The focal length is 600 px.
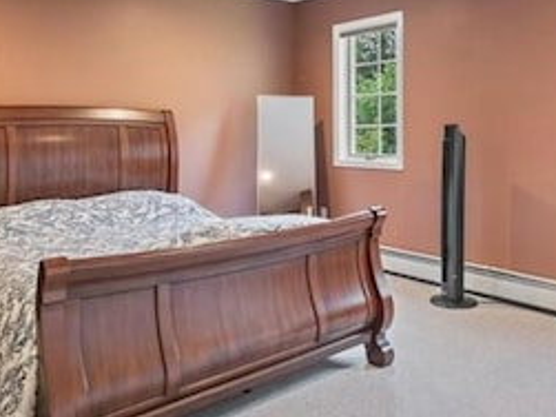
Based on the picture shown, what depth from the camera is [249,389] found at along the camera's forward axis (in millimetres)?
2675

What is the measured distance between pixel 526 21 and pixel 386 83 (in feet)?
4.65

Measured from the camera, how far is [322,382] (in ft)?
9.80

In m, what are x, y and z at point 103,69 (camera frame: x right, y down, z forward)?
(-1.31, -1.07, 4.52)

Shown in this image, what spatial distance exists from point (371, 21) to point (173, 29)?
1659 mm

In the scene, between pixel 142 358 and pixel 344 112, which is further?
pixel 344 112

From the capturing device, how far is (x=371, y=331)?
3161 mm

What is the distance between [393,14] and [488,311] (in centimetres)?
242

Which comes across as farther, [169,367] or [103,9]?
[103,9]

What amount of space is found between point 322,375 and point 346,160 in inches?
106

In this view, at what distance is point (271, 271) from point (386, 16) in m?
2.91

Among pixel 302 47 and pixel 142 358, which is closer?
pixel 142 358

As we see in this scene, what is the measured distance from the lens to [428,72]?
14.9ft

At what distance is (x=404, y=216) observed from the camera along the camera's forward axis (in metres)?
4.90

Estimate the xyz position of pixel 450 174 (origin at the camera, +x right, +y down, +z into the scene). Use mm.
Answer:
(1163, -248, 3984)

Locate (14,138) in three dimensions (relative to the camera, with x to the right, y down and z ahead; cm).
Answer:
(-172, -48, 403)

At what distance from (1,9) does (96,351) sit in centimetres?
284

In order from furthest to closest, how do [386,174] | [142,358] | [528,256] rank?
1. [386,174]
2. [528,256]
3. [142,358]

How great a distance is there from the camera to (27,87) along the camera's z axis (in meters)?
4.19

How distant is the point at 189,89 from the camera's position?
500 centimetres

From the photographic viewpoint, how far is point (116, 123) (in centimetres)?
450

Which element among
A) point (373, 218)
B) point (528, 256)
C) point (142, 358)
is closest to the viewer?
point (142, 358)

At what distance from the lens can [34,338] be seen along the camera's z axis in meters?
2.18
